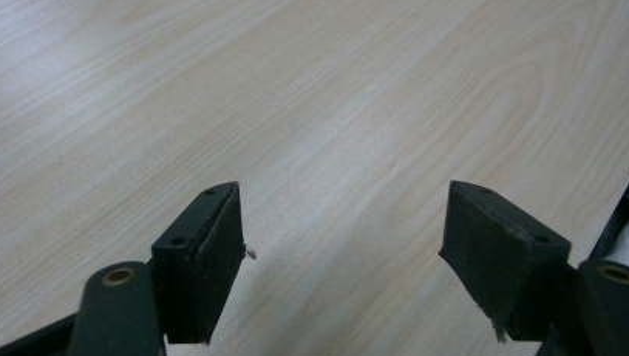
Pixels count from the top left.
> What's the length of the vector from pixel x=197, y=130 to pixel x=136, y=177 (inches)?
1.3
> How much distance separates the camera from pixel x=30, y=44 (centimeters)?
17.4
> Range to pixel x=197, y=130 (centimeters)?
15.3
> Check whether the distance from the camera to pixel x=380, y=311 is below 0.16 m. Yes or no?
yes
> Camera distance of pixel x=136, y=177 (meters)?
0.141
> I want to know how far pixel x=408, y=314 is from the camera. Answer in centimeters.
11.9
